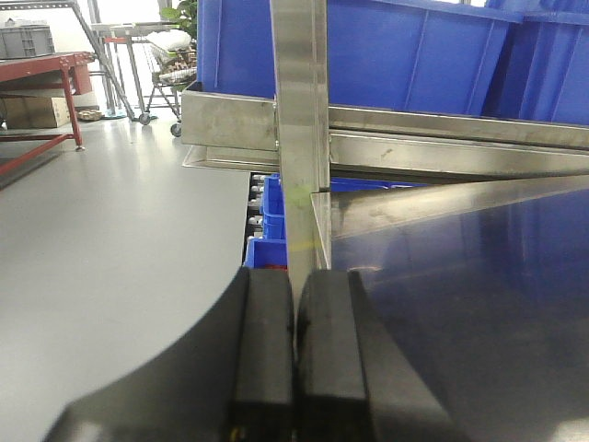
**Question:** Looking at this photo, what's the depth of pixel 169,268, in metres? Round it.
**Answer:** ~1.77 metres

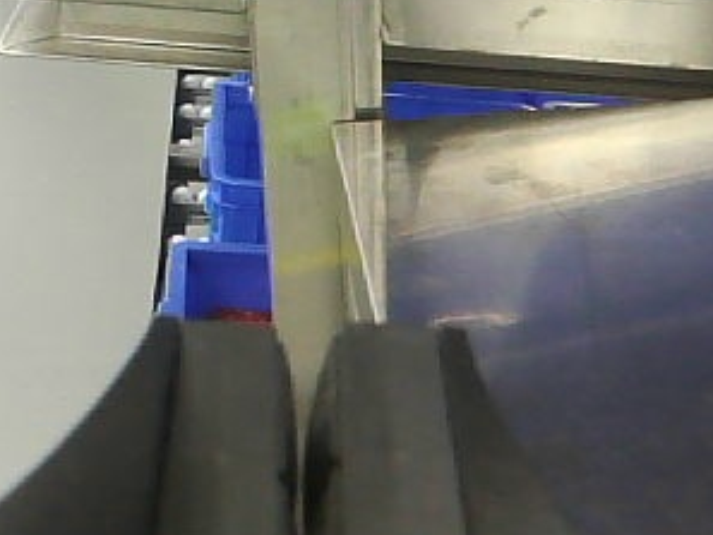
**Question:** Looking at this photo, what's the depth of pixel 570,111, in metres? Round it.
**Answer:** ~0.57 metres

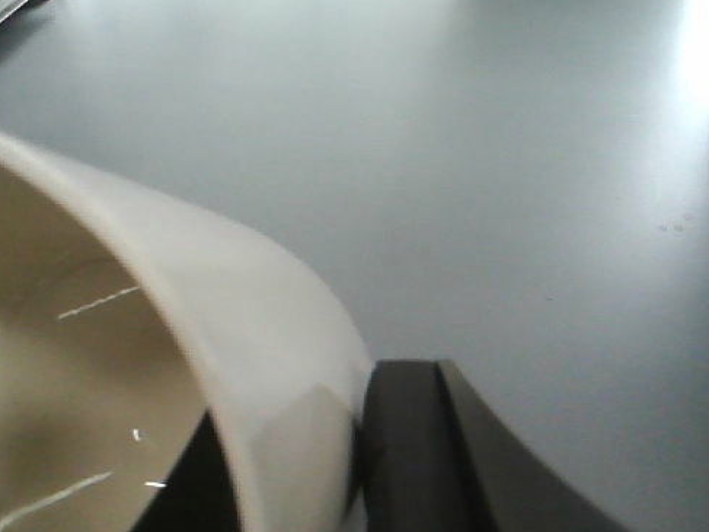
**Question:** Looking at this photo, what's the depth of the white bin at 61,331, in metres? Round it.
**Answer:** ~0.16 metres

